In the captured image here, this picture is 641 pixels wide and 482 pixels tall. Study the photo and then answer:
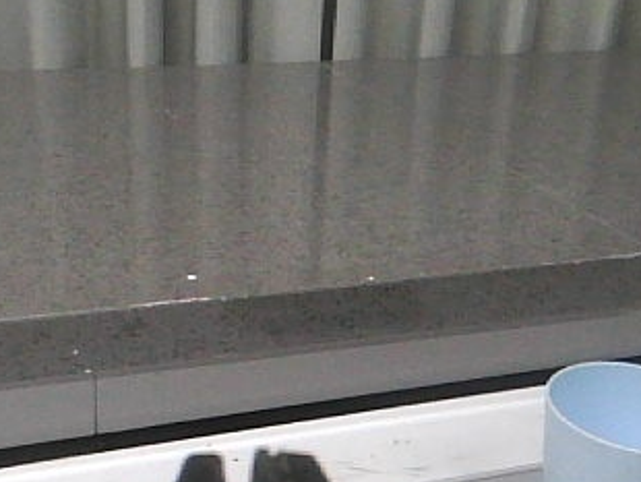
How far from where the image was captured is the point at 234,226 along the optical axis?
697 mm

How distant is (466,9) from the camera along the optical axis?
1.31m

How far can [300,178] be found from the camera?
80.3 cm

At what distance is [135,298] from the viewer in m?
0.58

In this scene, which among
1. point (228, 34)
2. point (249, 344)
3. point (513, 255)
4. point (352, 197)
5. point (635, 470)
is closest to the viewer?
point (635, 470)

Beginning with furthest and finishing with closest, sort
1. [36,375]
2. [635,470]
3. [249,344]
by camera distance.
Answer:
1. [249,344]
2. [36,375]
3. [635,470]

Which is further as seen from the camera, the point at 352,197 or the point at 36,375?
the point at 352,197

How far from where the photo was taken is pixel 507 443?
635 mm

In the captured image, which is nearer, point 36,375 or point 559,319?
point 36,375

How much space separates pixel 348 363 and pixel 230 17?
66.4 centimetres

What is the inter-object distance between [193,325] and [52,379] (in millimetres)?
87

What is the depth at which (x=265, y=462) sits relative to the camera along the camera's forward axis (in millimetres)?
118

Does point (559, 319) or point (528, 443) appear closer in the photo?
point (528, 443)

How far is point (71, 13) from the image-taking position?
44.73 inches

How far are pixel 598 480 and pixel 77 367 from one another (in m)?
0.29

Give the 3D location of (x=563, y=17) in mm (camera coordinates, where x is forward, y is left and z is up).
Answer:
(1383, -318, 292)

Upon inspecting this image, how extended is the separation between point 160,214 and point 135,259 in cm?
8.4

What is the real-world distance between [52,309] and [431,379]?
0.26 m

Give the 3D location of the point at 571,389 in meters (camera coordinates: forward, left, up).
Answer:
(0.469, -0.114, -0.068)

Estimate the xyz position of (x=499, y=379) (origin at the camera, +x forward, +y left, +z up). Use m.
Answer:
(0.702, -0.123, -0.095)

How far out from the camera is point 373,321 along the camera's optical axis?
63.2 centimetres

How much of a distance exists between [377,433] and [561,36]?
0.90 meters

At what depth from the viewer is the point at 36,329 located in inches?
21.80
